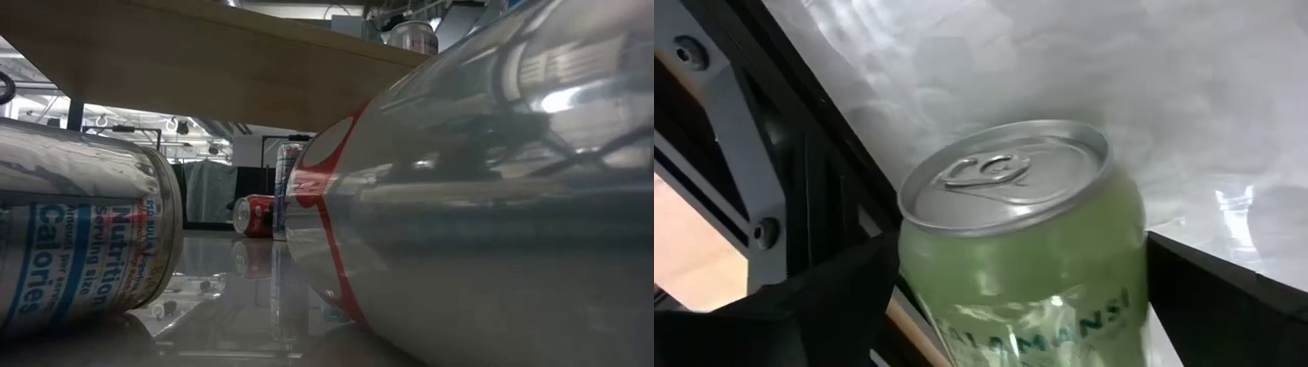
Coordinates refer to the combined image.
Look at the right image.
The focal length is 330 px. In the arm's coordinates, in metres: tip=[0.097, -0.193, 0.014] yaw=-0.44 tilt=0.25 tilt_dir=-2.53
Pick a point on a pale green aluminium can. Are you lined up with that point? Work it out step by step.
Pale green aluminium can: pixel (1022, 245)
Where the gripper would land: (1013, 244)
Gap right in the image ≈ 0.002 m
Gap up in the image ≈ 0.023 m
Image right, in the arm's axes = (cos(yaw), sin(yaw)) = (cos(-0.44), sin(-0.44)) = (0.905, -0.426)
Image up, in the arm's axes = (-sin(yaw), cos(yaw)) = (0.426, 0.905)
Move = gap right · image right + gap up · image up = 0.002 · (0.905, -0.426) + 0.023 · (0.426, 0.905) = (0.012, 0.020) m
Target = tip + move = (0.097, -0.193) + (0.012, 0.020) = (0.109, -0.173) m
Length of the move = √(0.012² + 0.020²) = 0.023 m
Lined up (within 0.02 m)? 0.023 ≥ 0.02, so no
